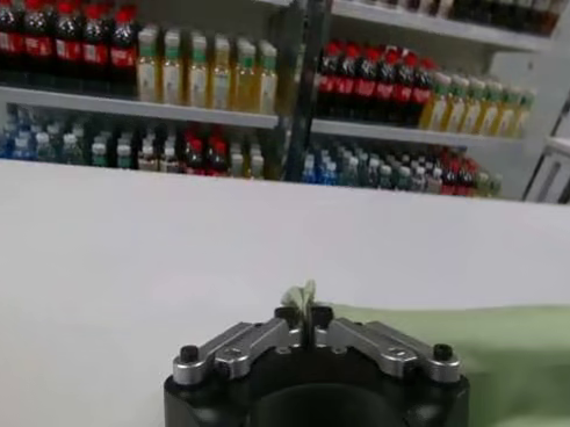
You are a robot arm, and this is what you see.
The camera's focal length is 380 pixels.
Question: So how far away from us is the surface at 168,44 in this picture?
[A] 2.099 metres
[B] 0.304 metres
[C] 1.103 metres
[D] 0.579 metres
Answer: C

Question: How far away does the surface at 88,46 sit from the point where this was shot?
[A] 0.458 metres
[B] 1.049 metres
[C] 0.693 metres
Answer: B

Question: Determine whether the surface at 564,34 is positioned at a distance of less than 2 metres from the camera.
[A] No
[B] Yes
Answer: B

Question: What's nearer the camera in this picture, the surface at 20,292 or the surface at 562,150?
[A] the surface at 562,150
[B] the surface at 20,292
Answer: B

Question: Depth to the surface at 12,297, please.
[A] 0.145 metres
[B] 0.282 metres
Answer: B

